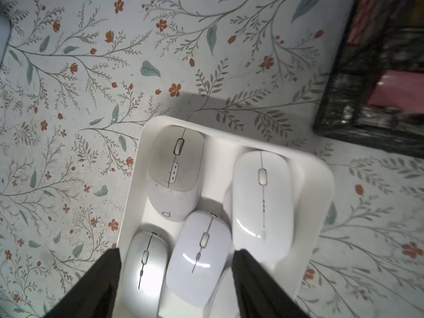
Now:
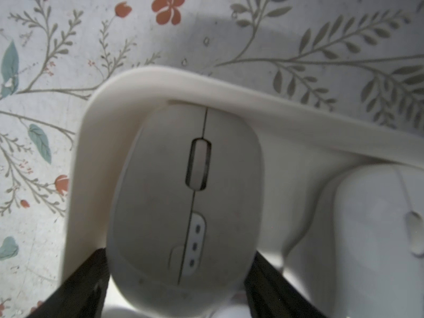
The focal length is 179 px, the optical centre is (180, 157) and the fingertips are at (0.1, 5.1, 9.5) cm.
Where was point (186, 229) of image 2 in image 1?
[171, 167]
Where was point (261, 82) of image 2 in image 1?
[211, 117]
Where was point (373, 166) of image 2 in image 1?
[253, 151]
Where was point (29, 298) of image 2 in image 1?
[109, 217]
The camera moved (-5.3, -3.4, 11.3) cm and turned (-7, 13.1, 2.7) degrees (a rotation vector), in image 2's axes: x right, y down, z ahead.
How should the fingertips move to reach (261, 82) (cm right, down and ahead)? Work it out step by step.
Same point in image 1: (211, 117)
Lens distortion: small
With the camera's turn undone = (211, 117) rotated by (7, -13.1, -2.7) degrees = (168, 93)
Parallax in x = 168 − 261 = -93 px
Pixels from centre = 168 − 180 = -12 px
Depth = (focal length × move right − pixels from centre × move ahead) / parallax = (179 × (-5.3) − (-12) × 11.3) / (-93) = (-948.7 − (-135.6)) / (-93) = -813.1 / (-93) = 8.7 cm
Right of the camera ≈ 4.0 cm
Down from the camera ≈ -3.4 cm
From the fingertips = (right, down, depth) − fingertips = (4.0, -3.4, 8.7) − (0.1, 5.1, 9.5) = (3.9, -8.5, -0.8) cm
Would the fingertips close on that exact spot? no
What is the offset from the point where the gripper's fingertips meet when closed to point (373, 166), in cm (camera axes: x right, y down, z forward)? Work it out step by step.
Same point in image 1: (253, 151)
Lens distortion: small
With the camera's turn undone = (253, 151) rotated by (7, -13.1, -2.7) degrees = (208, 128)
Parallax in x = 208 − 373 = -165 px
Pixels from centre = 208 − 180 = 28 px
Depth = (focal length × move right − pixels from centre × move ahead) / parallax = (179 × (-5.3) − 28 × 11.3) / (-165) = (-948.7 − 316.4) / (-165) = -1265.1 / (-165) = 7.7 cm
Right of the camera = (x − centre x) × depth / focal length = (373 − 180) × 7.7 / 179 = 8.3 cm
Down from the camera = (y − centre y) × depth / focal length = (166 − 157) × 7.7 / 179 = 0.4 cm
From the fingertips = (right, down, depth) − fingertips = (8.3, 0.4, 7.7) − (0.1, 5.1, 9.5) = (8.2, -4.7, -1.8) cm
Would the fingertips close on that exact spot? no
